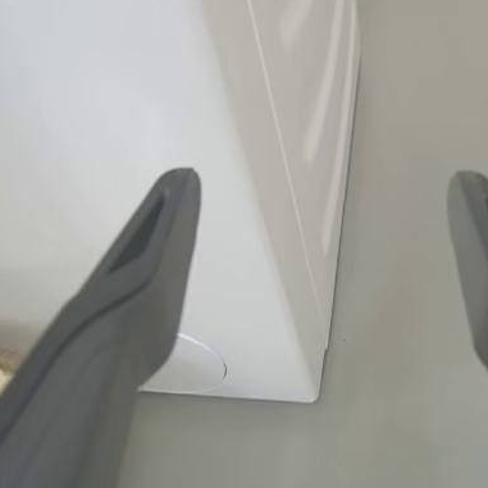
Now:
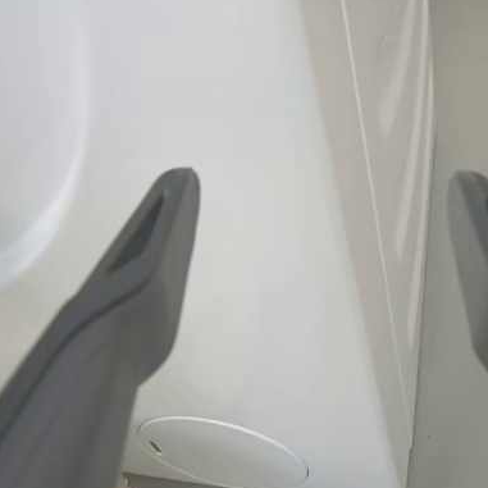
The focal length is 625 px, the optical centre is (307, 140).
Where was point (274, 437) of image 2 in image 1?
[191, 335]
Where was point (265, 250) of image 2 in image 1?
[161, 140]
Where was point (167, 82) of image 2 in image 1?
out of view
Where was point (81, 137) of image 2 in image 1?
out of view
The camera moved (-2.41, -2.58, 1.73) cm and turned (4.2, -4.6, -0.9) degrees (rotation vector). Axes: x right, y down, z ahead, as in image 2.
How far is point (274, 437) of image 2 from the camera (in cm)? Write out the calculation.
Same point in image 1: (191, 335)
Lens distortion: small
Without the rotation = (191, 335) rotated by (-4.2, 4.6, 0.9) degrees = (237, 382)
Disparity in y = 382 − 437 = -55 px
Pixels from centre = 382 − 140 = 242 px
Depth = (focal length × move down − pixels from centre × move ahead) ÷ disparity = (625 × (-2.58) − 242 × 1.73) ÷ (-55) = (-1612.5 − 418.66) ÷ (-55) = -2031.16 ÷ (-55) = 36.9 cm
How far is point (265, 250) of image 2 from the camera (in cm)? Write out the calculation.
Same point in image 1: (161, 140)
Lens distortion: small
Without the rotation = (161, 140) rotated by (-4.2, 4.6, 0.9) degrees = (212, 184)
Disparity in y = 184 − 250 = -66 px
Pixels from centre = 184 − 140 = 44 px
Depth = (focal length × move down − pixels from centre × move ahead) ÷ disparity = (625 × (-2.58) − 44 × 1.73) ÷ (-66) = (-1612.5 − 76.12) ÷ (-66) = -1688.62 ÷ (-66) = 25.6 cm
